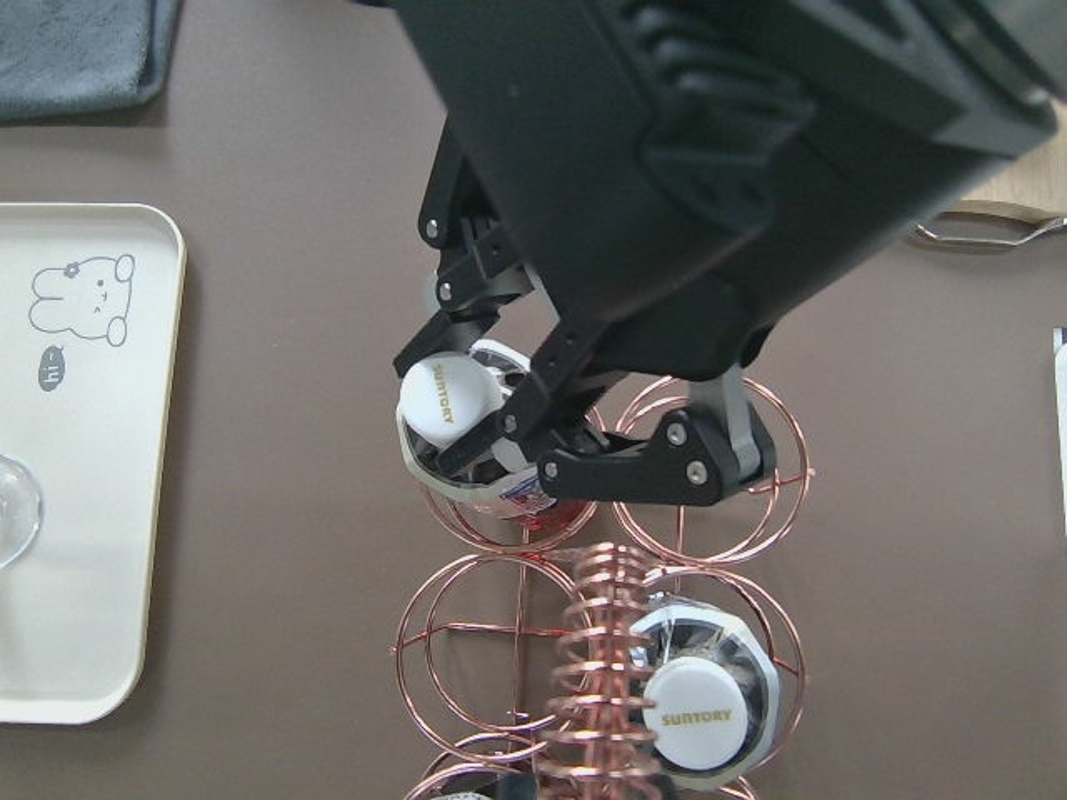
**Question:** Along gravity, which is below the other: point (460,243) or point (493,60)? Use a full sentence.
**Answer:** Of point (460,243) and point (493,60), point (460,243) is lower.

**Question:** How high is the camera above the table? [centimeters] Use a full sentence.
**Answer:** The camera is 45.9 centimeters above the table.

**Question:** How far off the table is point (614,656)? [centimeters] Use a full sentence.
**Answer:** Measured up from the table, point (614,656) is at 12.9 centimeters.

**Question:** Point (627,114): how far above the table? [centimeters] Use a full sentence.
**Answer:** Measured up from the table, point (627,114) is at 37.7 centimeters.

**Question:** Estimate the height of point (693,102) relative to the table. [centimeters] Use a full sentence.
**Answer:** Point (693,102) is 37.9 centimeters above the table.

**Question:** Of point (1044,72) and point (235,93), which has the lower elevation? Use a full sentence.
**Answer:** Of point (1044,72) and point (235,93), point (235,93) is lower.

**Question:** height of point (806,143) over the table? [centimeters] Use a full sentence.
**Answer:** Point (806,143) is 34.1 centimeters above the table.

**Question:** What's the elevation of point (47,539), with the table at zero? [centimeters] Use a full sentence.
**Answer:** Relative to the table, the height of point (47,539) is 0.0 centimeters.

